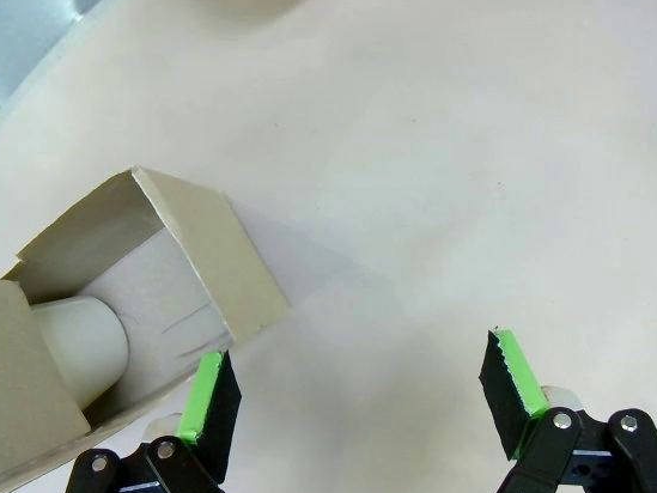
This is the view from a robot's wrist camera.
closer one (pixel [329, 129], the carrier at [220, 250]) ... The carrier at [220, 250]
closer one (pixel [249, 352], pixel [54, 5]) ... Pixel [249, 352]
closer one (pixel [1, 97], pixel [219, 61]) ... Pixel [219, 61]
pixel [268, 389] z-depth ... 24.1 cm
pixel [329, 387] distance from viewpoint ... 23.6 cm
